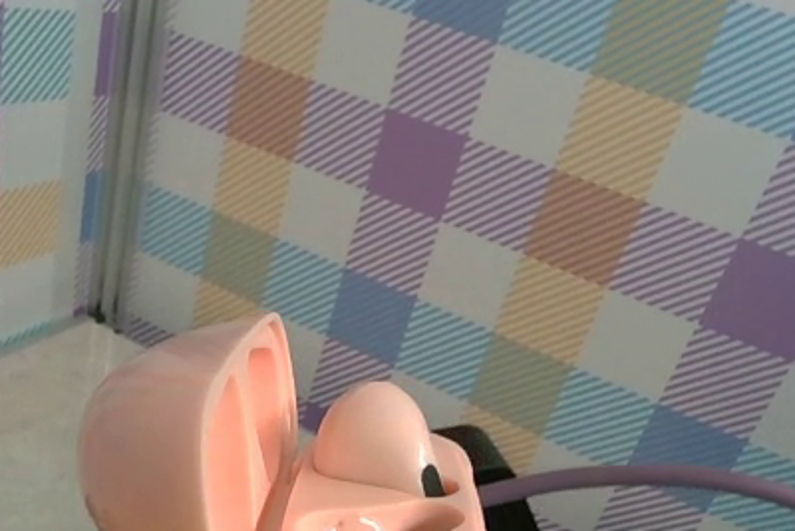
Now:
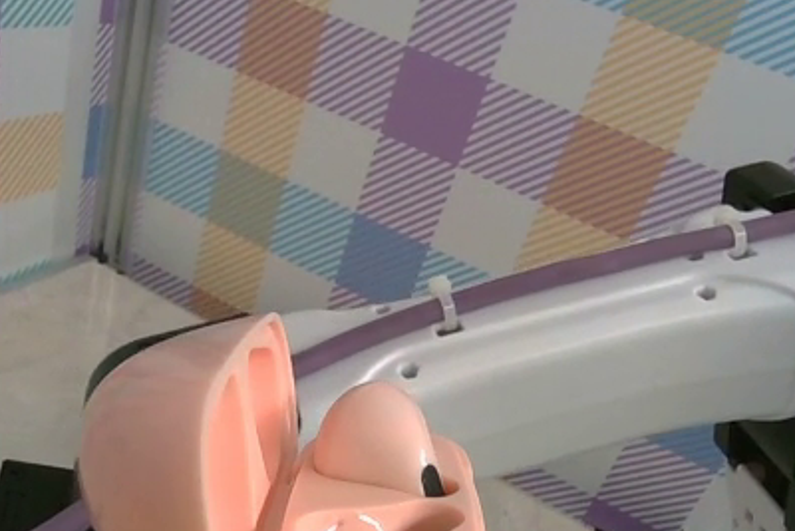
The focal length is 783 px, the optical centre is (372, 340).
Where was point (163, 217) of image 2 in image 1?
[159, 277]
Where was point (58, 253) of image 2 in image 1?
[57, 315]
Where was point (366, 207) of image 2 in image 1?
[354, 262]
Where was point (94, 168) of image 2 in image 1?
[91, 231]
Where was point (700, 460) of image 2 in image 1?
[690, 499]
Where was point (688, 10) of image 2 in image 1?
[652, 69]
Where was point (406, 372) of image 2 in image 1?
hidden
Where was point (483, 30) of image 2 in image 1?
[460, 92]
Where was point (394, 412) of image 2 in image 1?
moved
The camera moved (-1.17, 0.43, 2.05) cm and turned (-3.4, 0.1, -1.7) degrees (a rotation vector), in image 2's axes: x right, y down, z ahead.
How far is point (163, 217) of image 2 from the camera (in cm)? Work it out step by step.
Match in image 1: (159, 277)
Lens distortion: small
Without the rotation = (159, 277) rotated by (3.4, -0.1, 1.7) degrees = (159, 224)
Shift in y = 224 - 217 = 7 px, too small to triangulate
Depth ≈ 93.8 cm
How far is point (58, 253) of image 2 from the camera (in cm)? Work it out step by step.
Match in image 1: (57, 315)
Lens distortion: small
Without the rotation = (57, 315) rotated by (3.4, -0.1, 1.7) degrees = (56, 259)
Shift in y = 259 - 253 = 6 px, too small to triangulate
Depth ≈ 91.1 cm
